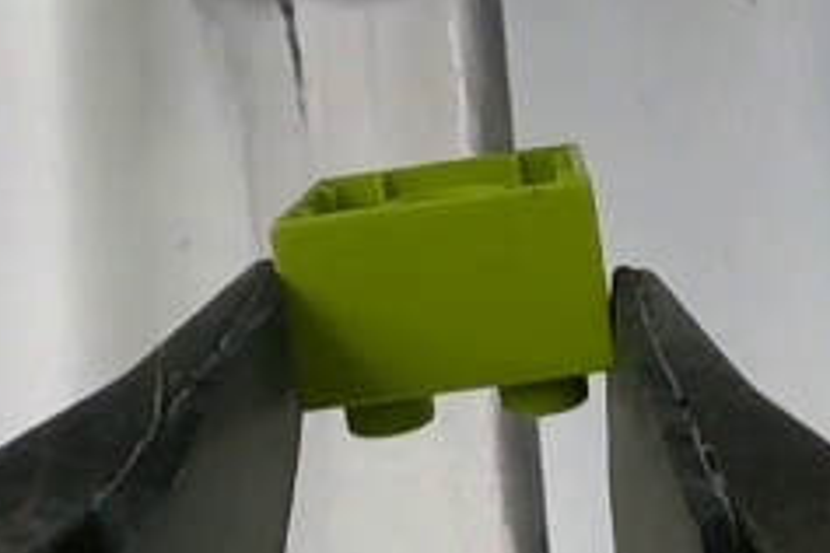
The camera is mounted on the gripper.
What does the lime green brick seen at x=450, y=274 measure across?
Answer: About 3.0cm across.
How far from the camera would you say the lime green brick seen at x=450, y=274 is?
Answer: 13.1cm.
